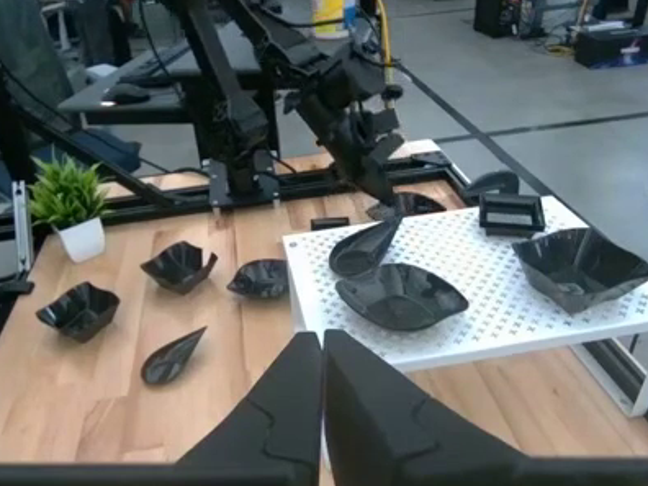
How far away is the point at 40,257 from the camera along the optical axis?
0.833 meters

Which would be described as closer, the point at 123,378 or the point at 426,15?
the point at 123,378

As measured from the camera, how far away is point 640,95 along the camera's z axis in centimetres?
360.7

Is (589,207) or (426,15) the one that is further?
(426,15)

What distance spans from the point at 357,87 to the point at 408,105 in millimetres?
3150

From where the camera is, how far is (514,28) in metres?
4.964

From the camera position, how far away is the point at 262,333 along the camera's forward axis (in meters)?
0.666

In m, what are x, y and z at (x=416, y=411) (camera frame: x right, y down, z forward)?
(0.012, 0.022, 0.071)

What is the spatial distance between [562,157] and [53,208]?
2756 millimetres

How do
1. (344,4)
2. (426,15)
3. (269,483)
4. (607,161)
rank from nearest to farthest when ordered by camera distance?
1. (269,483)
2. (344,4)
3. (607,161)
4. (426,15)

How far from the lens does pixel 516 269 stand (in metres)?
0.533

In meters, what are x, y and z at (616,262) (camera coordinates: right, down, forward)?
(0.256, 0.018, 0.494)

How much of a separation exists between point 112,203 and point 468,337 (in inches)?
28.23

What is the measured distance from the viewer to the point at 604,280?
489 mm

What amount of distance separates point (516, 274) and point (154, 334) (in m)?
0.435

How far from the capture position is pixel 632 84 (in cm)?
378.5

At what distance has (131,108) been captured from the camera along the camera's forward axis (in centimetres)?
126.1

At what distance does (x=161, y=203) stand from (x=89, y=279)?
0.648 feet

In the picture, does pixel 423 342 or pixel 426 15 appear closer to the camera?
pixel 423 342

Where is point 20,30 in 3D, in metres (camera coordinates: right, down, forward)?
(-1.117, -0.784, 1.869)

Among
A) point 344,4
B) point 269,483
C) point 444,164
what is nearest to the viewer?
point 269,483

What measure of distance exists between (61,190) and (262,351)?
395mm

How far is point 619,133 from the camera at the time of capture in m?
3.153
